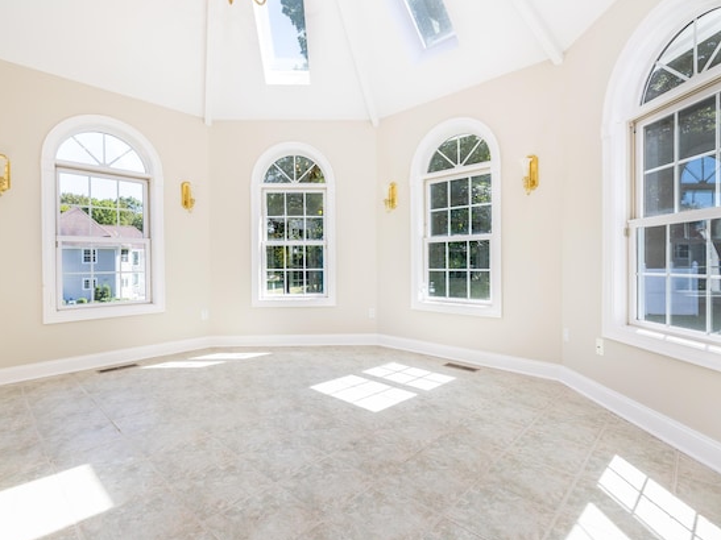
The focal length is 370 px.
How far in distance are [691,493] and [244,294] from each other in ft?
14.6

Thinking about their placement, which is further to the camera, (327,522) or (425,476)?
(425,476)

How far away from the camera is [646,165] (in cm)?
262

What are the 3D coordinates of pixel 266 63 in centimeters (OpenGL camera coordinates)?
(-112, 248, -451)

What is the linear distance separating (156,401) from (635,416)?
352cm

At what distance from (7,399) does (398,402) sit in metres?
3.12

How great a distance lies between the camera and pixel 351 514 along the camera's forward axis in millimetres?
1612

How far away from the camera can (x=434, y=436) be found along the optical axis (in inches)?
90.9

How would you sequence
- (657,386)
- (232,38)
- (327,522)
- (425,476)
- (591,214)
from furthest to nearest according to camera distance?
(232,38), (591,214), (657,386), (425,476), (327,522)

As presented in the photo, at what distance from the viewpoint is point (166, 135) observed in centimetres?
449

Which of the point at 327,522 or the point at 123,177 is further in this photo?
the point at 123,177

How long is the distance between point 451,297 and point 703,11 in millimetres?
2974

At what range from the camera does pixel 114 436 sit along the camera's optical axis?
94.8 inches

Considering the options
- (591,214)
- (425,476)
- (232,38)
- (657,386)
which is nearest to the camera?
(425,476)

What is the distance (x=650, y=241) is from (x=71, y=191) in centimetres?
527

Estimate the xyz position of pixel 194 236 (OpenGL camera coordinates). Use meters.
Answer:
(-2.06, 0.42, -4.72)

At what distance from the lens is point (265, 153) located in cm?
478

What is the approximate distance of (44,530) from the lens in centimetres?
156

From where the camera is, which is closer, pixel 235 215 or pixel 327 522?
pixel 327 522

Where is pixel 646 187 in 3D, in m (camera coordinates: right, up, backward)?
(2.08, 0.60, -2.62)

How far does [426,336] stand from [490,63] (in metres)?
2.97

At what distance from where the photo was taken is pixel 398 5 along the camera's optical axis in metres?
3.98

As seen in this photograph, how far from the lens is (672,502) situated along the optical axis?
1.64 meters
